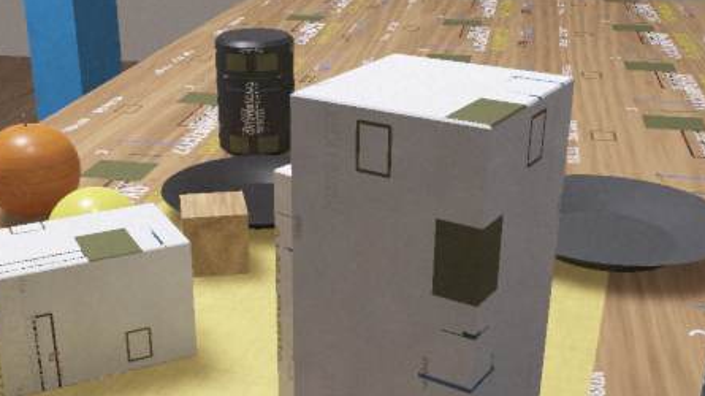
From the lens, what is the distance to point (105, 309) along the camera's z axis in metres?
0.51

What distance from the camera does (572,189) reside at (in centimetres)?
78.2

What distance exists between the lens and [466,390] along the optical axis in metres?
0.32

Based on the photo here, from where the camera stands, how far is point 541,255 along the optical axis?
0.35 m

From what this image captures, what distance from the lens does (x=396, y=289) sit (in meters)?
0.32

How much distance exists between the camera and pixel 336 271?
33.1 cm

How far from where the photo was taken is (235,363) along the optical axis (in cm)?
54.6
